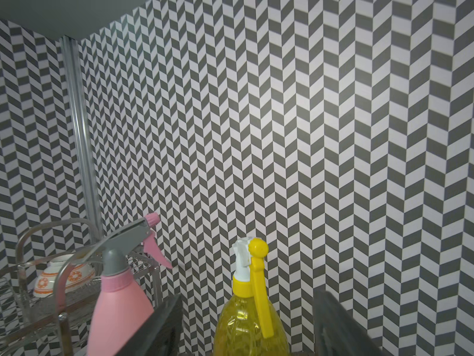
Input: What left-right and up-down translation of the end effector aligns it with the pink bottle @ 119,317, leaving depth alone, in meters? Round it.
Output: The planar move that aligns the end effector with the pink bottle @ 119,317 is 0.13 meters left and 0.13 meters down.
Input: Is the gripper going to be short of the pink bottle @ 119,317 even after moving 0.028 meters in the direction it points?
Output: Yes.
